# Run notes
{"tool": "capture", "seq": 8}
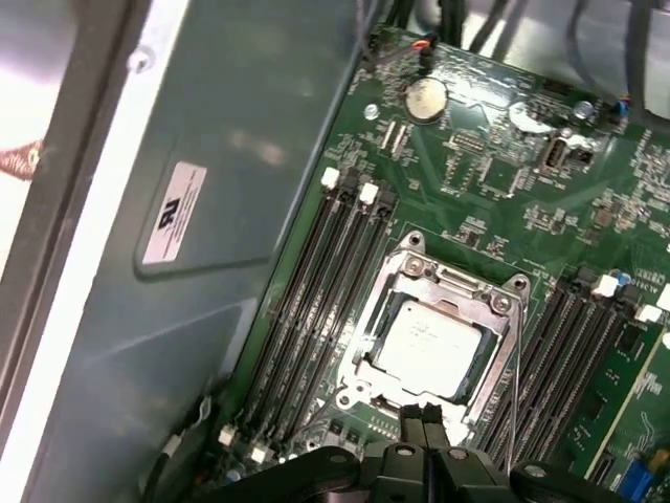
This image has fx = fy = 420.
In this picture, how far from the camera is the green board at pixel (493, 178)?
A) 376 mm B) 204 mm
B)
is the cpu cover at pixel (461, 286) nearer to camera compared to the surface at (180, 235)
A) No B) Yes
A)
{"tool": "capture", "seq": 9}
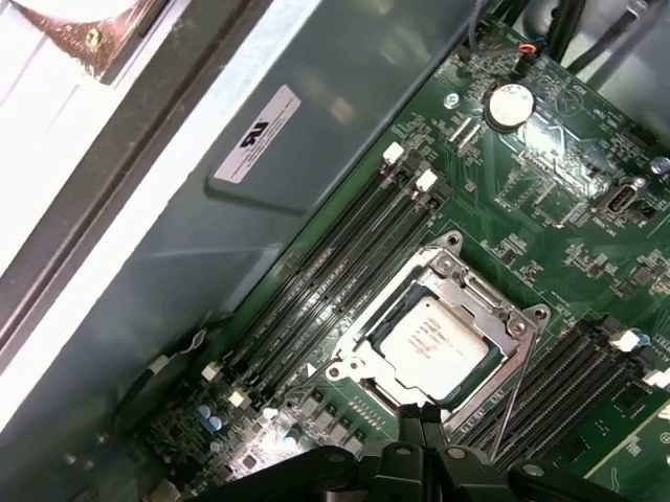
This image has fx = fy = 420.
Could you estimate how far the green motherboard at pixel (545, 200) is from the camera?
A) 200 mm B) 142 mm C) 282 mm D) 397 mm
A)
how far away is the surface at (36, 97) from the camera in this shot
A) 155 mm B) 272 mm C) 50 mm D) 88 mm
B)
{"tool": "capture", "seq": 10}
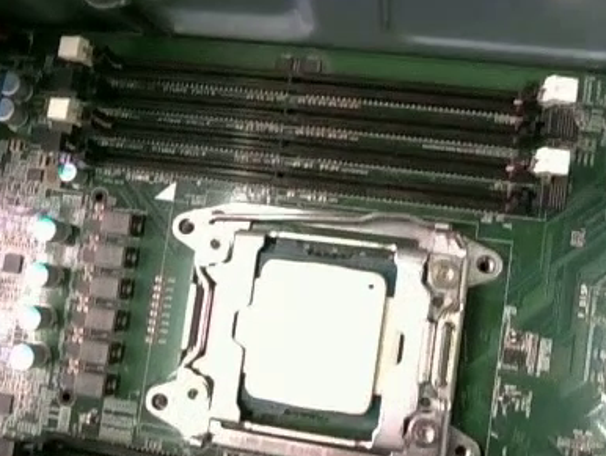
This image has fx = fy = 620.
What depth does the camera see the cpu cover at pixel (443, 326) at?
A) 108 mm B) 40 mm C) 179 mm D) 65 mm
C)
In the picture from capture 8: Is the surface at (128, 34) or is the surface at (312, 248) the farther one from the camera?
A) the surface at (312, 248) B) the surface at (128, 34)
A)
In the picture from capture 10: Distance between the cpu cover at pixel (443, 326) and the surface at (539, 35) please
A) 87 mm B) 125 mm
A)
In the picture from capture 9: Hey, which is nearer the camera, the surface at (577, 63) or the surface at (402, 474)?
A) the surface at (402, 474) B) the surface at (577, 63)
A)
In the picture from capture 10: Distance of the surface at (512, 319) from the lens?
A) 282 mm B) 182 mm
B)
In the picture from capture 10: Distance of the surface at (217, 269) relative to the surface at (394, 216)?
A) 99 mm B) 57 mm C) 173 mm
B)
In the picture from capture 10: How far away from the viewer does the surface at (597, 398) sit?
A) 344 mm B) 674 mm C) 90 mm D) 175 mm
D)
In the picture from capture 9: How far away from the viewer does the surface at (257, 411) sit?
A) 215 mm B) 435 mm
A)
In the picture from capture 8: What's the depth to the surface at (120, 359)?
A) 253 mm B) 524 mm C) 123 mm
C)
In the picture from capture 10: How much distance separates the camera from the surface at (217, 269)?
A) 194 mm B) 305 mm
A)
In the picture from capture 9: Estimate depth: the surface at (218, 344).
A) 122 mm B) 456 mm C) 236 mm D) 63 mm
C)
